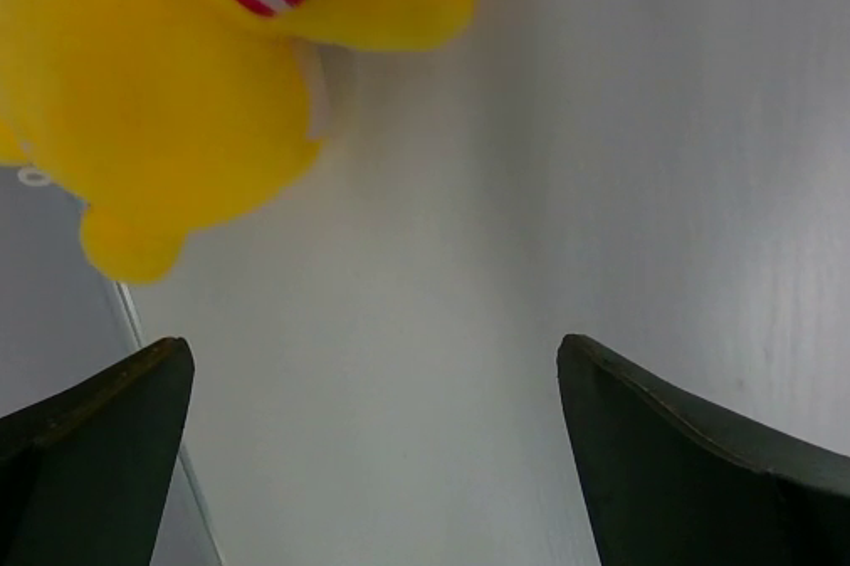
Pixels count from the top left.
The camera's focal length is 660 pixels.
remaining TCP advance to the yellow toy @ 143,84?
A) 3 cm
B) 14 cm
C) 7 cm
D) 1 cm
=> C
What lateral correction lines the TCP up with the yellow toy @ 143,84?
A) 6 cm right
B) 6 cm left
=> B
